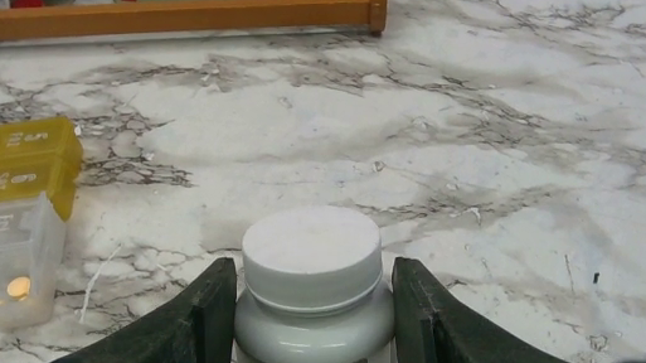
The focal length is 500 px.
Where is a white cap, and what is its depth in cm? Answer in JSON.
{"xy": [310, 259], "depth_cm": 12.8}
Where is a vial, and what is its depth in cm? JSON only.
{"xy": [316, 353], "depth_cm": 12.4}
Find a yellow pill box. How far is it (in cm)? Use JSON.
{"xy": [39, 139], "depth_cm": 24.9}
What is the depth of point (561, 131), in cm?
28.6
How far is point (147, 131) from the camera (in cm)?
28.7
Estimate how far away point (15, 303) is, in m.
0.21
